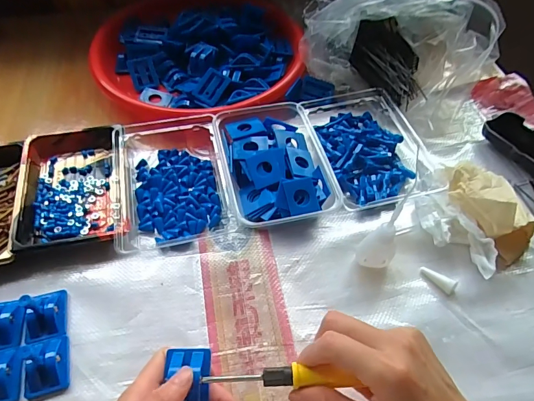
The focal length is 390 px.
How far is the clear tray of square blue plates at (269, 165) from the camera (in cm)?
44.0
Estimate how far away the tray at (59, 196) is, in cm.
42.5
